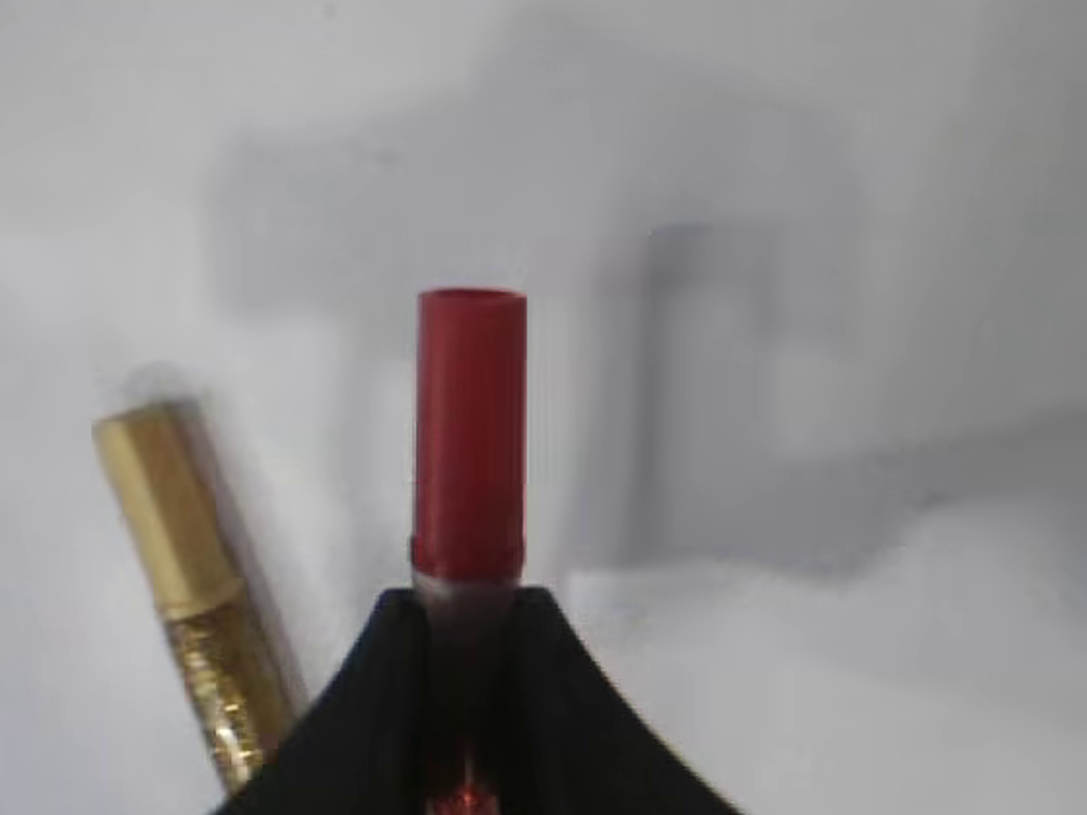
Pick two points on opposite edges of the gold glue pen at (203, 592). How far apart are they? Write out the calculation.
Real size ≈ 1.4 cm
Edges: (158, 609), (242, 578)
Size in pixels = √((242 - 158)² + (609 - 578)²) = 90 px
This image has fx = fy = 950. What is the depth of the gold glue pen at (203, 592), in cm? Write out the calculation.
Distance = focal length · real size / size in pixels = 950 · 1.4 / 90 = 14.8 cm
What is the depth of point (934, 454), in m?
0.126
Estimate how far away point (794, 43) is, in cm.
11.7
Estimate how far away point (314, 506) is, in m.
0.155
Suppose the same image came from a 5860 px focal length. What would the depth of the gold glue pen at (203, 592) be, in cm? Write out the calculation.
Distance = focal length · real size / size in pixels = 5860 · 1.4 / 90 = 91.2 cm
